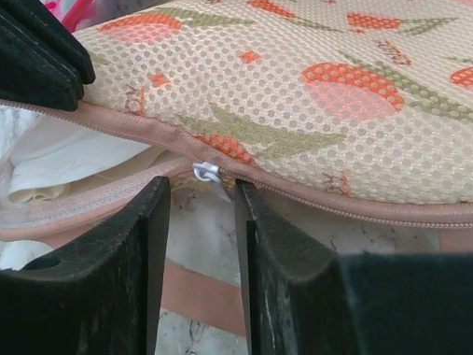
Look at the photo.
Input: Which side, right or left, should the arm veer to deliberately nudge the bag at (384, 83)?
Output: right
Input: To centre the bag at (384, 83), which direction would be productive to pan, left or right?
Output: right
